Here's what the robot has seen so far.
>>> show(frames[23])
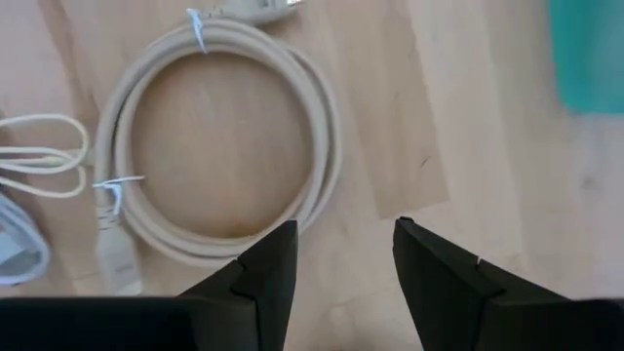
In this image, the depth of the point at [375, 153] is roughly 0.194 metres.
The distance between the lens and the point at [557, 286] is 0.218 metres.
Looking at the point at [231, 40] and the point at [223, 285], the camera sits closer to the point at [223, 285].
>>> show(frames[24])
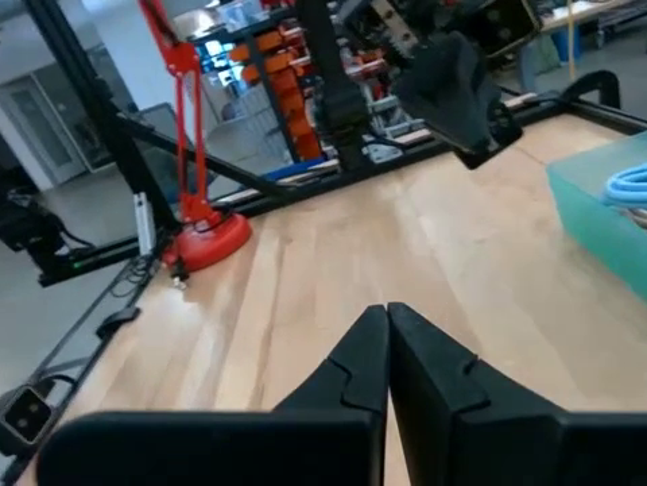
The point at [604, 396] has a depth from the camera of 0.265 metres.
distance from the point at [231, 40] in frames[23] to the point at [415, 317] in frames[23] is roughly 0.147 metres
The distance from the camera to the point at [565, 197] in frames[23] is 0.211 metres.
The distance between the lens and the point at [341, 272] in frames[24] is 0.518 metres.
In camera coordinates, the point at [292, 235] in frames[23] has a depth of 0.091 metres.
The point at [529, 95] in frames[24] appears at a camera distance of 0.800 metres.
